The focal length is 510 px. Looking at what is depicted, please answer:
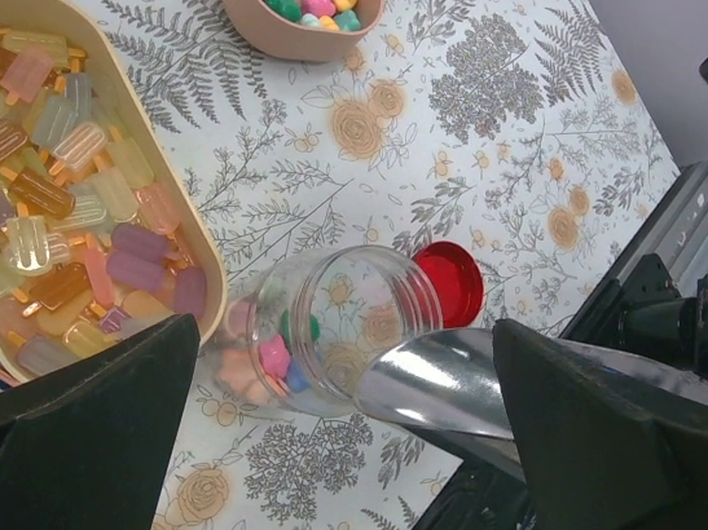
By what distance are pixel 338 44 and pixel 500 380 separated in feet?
0.86

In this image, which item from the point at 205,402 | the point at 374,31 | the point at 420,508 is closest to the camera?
the point at 205,402

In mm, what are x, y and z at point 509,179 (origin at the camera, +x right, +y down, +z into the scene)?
(133, -74, 436)

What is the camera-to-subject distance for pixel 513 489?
1.243 feet

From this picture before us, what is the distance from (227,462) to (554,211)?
1.137ft

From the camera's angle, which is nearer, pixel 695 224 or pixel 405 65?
pixel 405 65

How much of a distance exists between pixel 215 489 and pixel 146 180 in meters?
0.17

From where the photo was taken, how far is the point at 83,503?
0.286 ft

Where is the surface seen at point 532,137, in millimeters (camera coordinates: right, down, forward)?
(162, -116, 461)

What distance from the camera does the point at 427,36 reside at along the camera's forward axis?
41.7 cm

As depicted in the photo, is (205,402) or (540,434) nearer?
(540,434)

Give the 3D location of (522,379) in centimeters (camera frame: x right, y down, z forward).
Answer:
(4.2, 2.8, 12.6)

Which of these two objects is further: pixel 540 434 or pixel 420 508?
pixel 420 508

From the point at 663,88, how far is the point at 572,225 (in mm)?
269

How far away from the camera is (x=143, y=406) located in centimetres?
11.2

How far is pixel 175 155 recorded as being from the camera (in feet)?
0.96

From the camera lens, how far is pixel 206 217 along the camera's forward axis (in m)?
0.30

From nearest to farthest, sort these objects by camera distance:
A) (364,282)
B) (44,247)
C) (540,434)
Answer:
(540,434) < (364,282) < (44,247)

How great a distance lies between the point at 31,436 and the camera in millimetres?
72

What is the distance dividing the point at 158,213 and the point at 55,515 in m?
0.20

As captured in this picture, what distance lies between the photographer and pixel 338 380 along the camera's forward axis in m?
0.19

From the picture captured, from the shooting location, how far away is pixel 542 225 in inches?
17.61

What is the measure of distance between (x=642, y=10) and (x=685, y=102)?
0.12 meters
